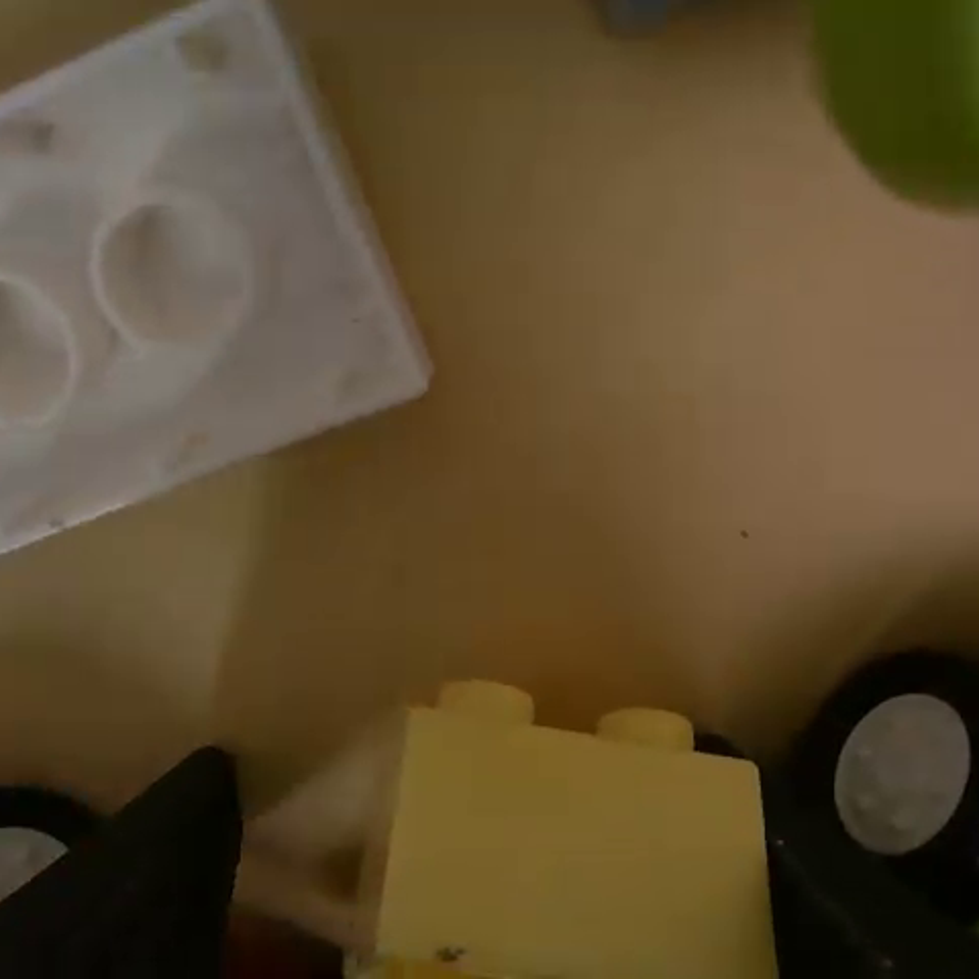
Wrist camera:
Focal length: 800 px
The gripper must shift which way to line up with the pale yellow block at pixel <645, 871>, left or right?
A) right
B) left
A) right
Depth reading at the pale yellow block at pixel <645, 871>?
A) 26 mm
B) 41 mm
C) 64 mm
C) 64 mm
